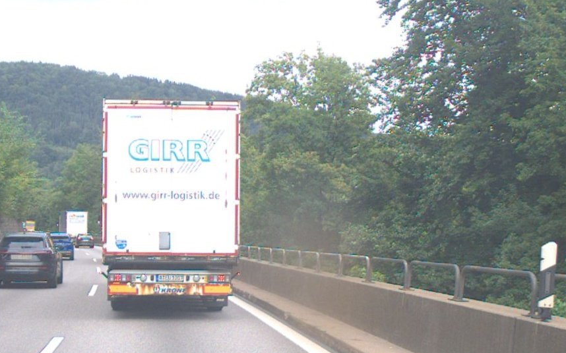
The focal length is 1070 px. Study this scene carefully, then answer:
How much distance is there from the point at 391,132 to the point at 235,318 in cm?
1869

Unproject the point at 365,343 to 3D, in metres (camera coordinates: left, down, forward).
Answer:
(-1.09, 2.11, 14.17)

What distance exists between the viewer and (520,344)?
9.94 m

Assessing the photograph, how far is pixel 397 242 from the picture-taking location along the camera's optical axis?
117 ft

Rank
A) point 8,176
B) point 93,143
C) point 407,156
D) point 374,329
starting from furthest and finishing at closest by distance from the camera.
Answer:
1. point 8,176
2. point 407,156
3. point 93,143
4. point 374,329

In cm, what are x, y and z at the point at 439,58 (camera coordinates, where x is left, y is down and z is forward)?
(-540, -388, 3787)

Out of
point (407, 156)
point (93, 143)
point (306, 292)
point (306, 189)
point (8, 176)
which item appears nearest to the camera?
point (93, 143)

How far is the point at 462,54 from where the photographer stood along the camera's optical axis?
1424 inches

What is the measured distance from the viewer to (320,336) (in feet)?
54.9

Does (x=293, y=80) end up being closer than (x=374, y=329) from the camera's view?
No

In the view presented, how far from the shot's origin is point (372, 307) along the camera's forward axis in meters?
16.4

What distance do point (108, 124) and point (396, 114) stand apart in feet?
75.1

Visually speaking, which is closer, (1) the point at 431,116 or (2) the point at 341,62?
(1) the point at 431,116

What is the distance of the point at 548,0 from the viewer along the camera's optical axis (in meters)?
32.0

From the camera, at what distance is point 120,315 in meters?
20.8

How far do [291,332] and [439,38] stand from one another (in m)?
24.2

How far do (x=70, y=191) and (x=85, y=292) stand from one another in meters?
11.2

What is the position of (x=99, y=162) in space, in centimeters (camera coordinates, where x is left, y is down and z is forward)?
(329, -24, 1899)

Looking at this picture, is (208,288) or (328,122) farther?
(328,122)

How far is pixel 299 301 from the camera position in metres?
23.5

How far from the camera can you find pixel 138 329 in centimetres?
1849

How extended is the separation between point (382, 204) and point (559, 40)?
11.0m

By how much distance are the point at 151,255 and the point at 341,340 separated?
5.12 m
